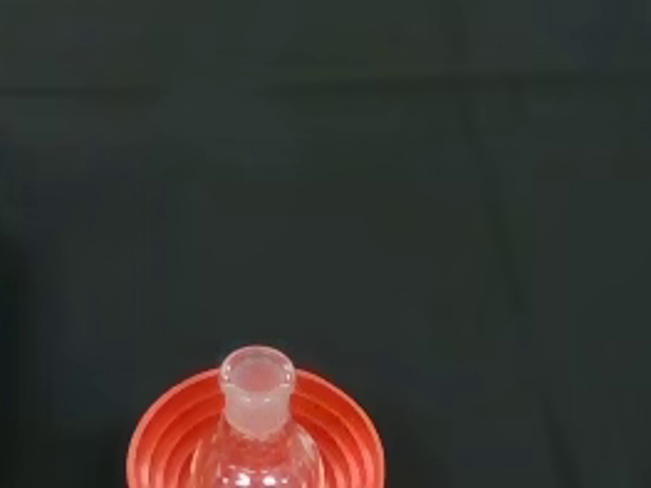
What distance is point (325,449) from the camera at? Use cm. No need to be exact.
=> 58 cm
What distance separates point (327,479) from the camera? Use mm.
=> 569 mm
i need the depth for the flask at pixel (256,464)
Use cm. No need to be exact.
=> 55 cm
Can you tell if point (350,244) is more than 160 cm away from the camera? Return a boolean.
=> false
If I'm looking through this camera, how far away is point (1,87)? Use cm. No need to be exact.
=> 79 cm
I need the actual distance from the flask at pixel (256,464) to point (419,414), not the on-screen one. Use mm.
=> 116 mm
